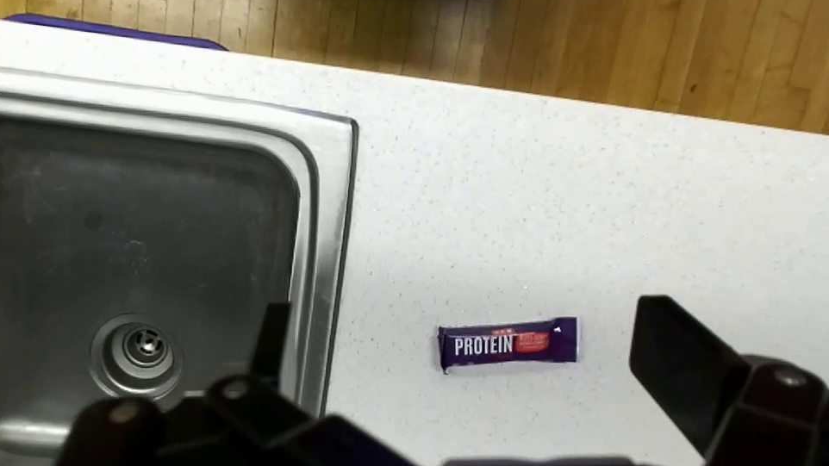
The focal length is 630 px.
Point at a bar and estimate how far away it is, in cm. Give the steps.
Position in the image: (509, 344)
Endpoints: (438, 350), (578, 338)
Span in the image = sqrt((578 - 438)^2 + (350 - 338)^2) = 141 px
Actual span ≈ 14.1 cm
Depth = focal length * actual span / span in the image = 630 * 14.1 / 141 = 63.0 cm
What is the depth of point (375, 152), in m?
0.586
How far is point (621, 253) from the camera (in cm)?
61.8
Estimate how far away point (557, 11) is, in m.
1.376
